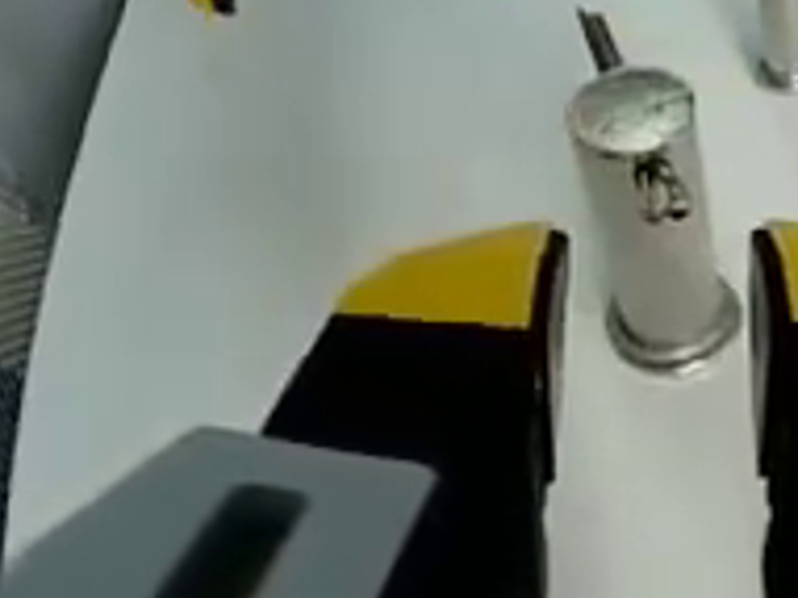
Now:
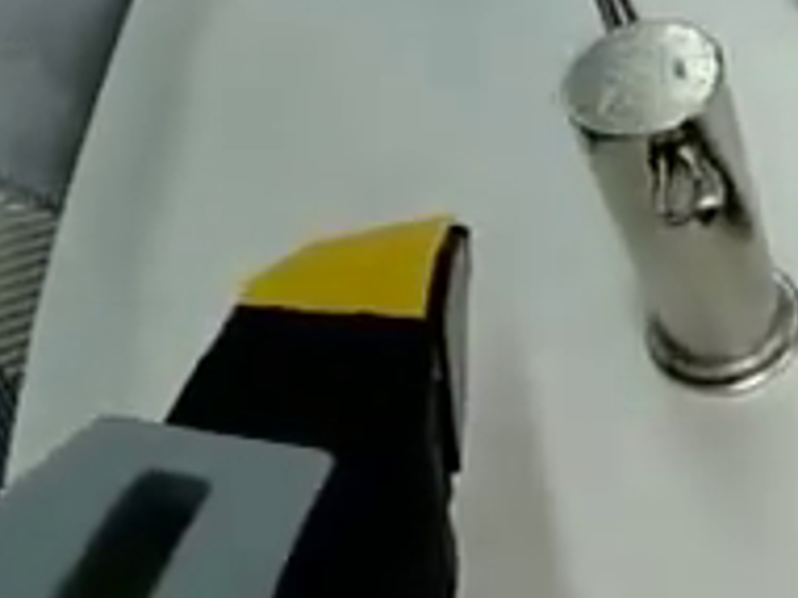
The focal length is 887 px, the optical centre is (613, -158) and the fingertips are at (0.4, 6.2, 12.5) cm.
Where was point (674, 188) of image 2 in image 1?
[653, 195]
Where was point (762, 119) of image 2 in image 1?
[707, 149]
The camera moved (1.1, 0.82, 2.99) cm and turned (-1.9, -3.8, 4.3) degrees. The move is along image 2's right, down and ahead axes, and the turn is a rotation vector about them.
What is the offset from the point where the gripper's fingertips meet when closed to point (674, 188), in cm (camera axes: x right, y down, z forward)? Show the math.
Match in image 1: (653, 195)
Lens distortion: significant, but it mostly cancels in the depth
Corrected for the turn = (653, 195) rotated by (1.9, 3.8, -4.3) degrees = (736, 157)
Shift in x = 736 − 674 = 62 px
Pixels from centre = 736 − 613 = 123 px
Depth = (focal length × move right − pixels from centre × move ahead) ÷ shift = (887 × 1.1 − 123 × 2.99) ÷ 62 = (975.7 − 367.77) ÷ 62 = 607.93 ÷ 62 = 9.8 cm
Right of the camera ≈ 0.7 cm
Down from the camera ≈ 4.1 cm
From the fingertips = (right, down, depth) − fingertips = (0.7, 4.1, 9.8) − (0.4, 6.2, 12.5) = (0.3, -2.1, -2.7) cm
Is that point where the fingertips would close? no
